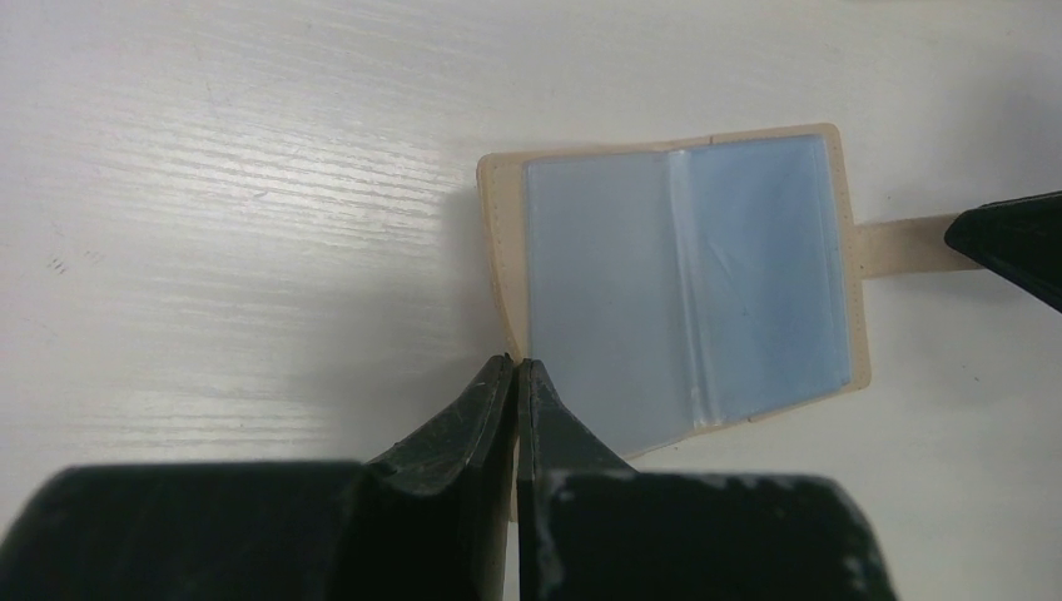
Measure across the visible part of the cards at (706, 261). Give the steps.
Physical size ~ 10.1 cm
Opposite edges: (695, 140), (721, 426)
Size in pixels = sqrt((721 - 695)**2 + (426 - 140)**2) = 287 px
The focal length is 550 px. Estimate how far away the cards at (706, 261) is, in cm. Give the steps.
Distance = focal length * physical size / size in pixels = 550 * 10.1 / 287 = 19.4 cm
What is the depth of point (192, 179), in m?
0.146
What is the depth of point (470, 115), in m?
0.167
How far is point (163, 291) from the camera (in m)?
0.146
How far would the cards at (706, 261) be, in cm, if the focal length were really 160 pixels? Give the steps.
Distance = focal length * physical size / size in pixels = 160 * 10.1 / 287 = 5.6 cm
